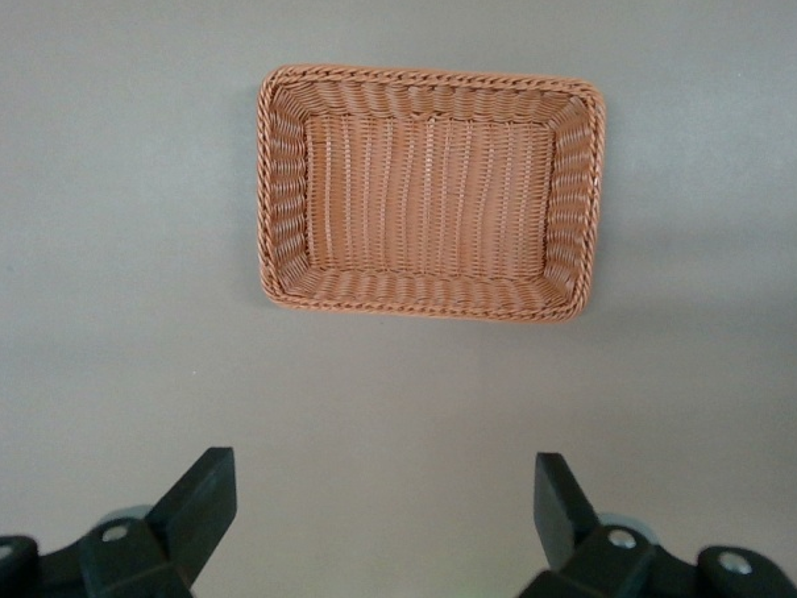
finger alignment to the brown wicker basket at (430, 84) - right: 2 cm and up: 23 cm
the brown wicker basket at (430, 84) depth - 50 cm
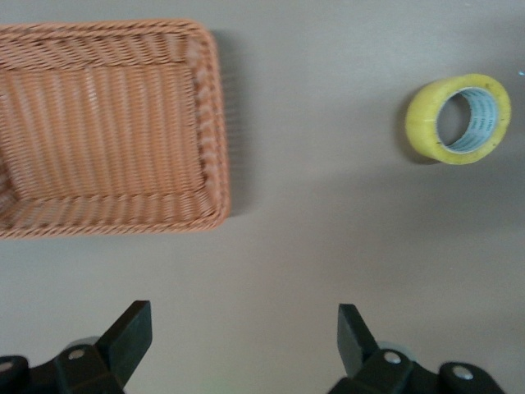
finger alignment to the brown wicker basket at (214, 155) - left: 5 cm and up: 10 cm
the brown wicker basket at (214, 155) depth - 38 cm
